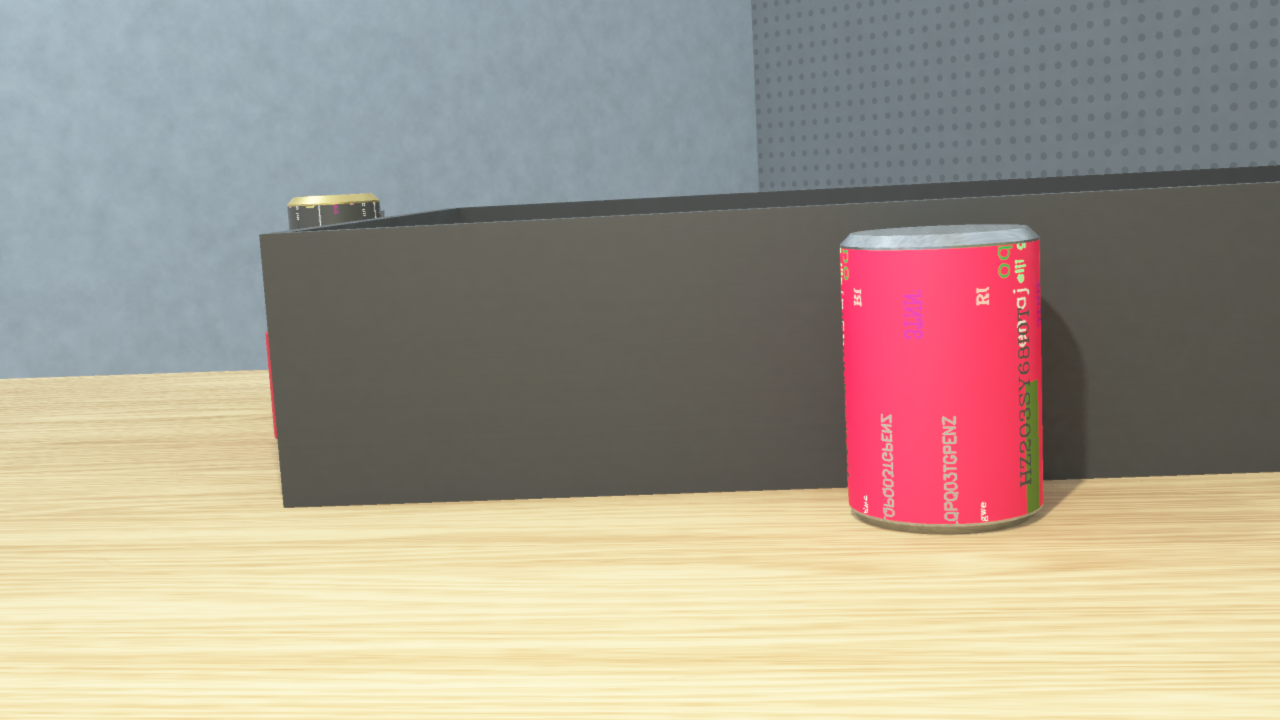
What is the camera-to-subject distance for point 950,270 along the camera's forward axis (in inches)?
19.34

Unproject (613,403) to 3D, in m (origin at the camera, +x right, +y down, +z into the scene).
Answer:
(-0.011, 0.019, 0.592)

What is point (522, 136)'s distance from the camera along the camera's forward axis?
175.93 inches

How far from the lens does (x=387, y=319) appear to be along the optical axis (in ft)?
1.948

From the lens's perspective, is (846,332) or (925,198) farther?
(925,198)

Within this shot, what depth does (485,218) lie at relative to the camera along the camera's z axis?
0.977m

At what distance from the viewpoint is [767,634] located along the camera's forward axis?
41.1 centimetres

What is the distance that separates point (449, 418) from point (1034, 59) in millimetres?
4031

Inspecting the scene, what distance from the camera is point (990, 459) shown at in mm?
501

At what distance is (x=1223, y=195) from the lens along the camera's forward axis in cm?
56.4

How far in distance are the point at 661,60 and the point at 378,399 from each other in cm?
438.6

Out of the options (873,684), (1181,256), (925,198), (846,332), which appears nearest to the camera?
(873,684)

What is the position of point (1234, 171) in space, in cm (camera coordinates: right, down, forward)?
(40.3, -12.8, 93.9)

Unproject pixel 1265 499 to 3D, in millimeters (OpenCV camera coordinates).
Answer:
(241, 54, 534)

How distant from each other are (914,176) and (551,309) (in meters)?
4.249

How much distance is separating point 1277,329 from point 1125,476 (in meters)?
0.086

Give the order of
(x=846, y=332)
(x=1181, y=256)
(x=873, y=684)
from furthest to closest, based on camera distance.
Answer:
(x=1181, y=256) > (x=846, y=332) > (x=873, y=684)

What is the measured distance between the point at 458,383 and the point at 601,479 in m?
0.074

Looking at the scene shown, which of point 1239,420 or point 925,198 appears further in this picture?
point 925,198

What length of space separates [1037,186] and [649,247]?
460mm

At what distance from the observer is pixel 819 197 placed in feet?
3.149

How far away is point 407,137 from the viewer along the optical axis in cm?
418.2
